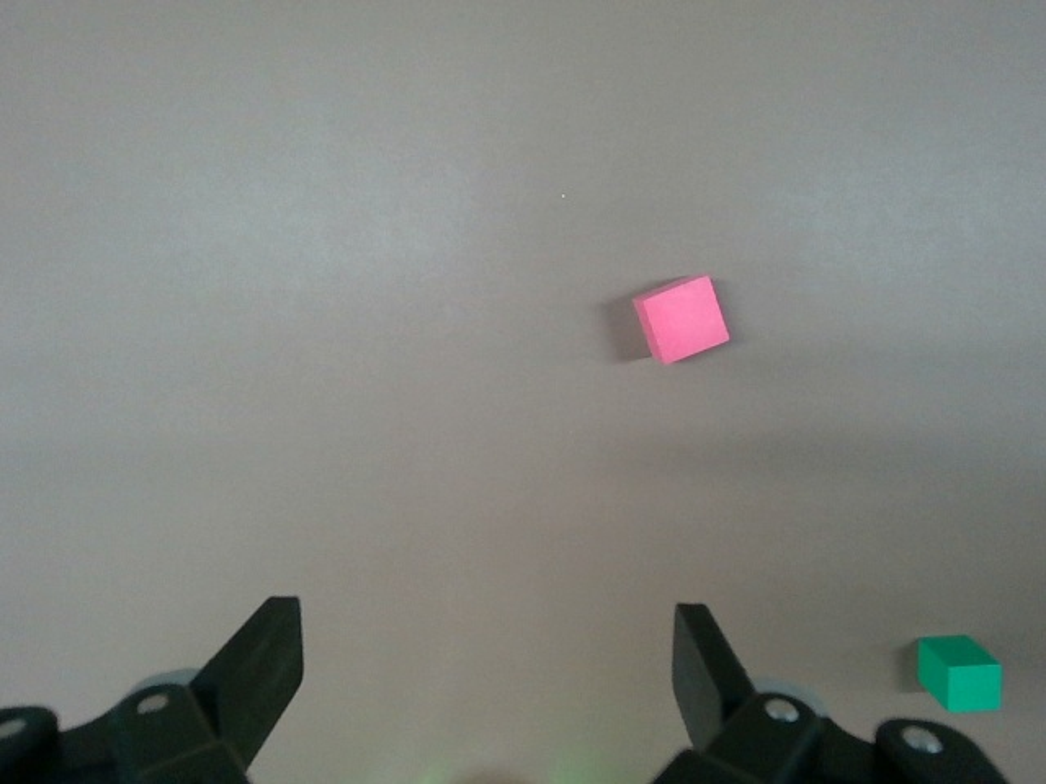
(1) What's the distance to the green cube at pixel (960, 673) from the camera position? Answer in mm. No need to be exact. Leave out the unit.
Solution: 600
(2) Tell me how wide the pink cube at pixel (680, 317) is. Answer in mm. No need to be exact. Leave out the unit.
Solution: 65
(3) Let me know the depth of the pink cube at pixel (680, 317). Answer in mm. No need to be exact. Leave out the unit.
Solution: 538
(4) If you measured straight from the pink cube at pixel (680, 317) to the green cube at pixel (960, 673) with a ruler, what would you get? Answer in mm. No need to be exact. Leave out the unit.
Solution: 441
